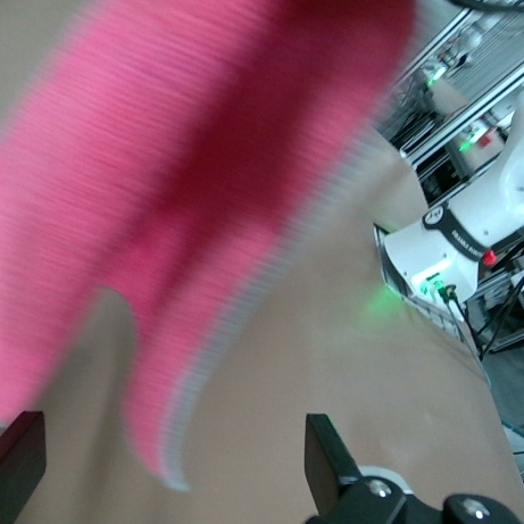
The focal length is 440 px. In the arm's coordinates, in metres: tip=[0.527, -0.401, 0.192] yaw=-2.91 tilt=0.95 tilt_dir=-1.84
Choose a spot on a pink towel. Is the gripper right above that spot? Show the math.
Pink towel: pixel (159, 168)
Spot straight below the gripper: (24, 515)
Error right in the image ≈ -0.044 m, ignoring height (the point only appears right of the landing spot because of the viewpoint)
Error up in the image ≈ 0.052 m
Image right, in the arm's axes = (cos(yaw), sin(yaw)) = (cos(-2.91), sin(-2.91)) = (-0.973, -0.230)
Image up, in the arm's axes = (-sin(yaw), cos(yaw)) = (0.230, -0.973)
Move = error right × image right + error up × image up = -0.044 × (-0.973, -0.230) + 0.052 × (0.230, -0.973) = (0.055, -0.040) m
Target = tip + move = (0.527, -0.401) + (0.055, -0.040) = (0.582, -0.441) m
Distance to move = √(0.055² + (-0.040)²) = 0.068 m
Lined up (within 0.02 m)? 0.068 ≥ 0.02, so no
